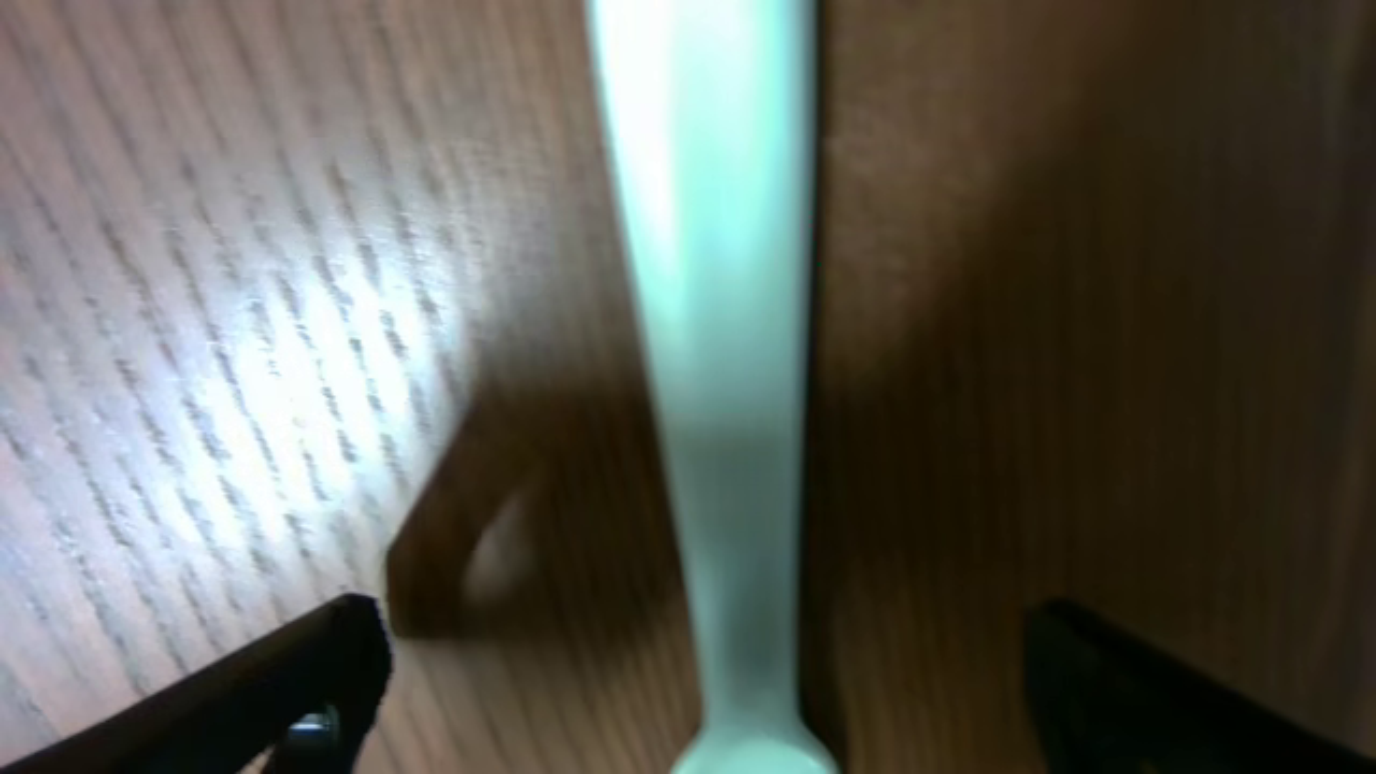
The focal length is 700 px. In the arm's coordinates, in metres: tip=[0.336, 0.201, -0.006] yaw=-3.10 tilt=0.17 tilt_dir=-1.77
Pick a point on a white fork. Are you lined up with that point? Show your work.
White fork: pixel (704, 61)
Spot straight below the gripper: (685, 616)
Error right in the picture ≈ 0.001 m
Error up in the picture ≈ 0.072 m
Picture right, in the arm's axes = (cos(yaw), sin(yaw)) = (cos(-3.10), sin(-3.10)) = (-0.999, -0.042)
Picture up, in the arm's axes = (-sin(yaw), cos(yaw)) = (0.042, -0.999)
Move = error right × picture right + error up × picture up = 0.001 × (-0.999, -0.042) + 0.072 × (0.042, -0.999) = (0.002, -0.072) m
Goal = tip + move = (0.336, 0.201) + (0.002, -0.072) = (0.338, 0.129) m
Distance to move = √(0.002² + (-0.072)²) = 0.072 m
Lined up (within 0.02 m)? 0.072 ≥ 0.02, so no
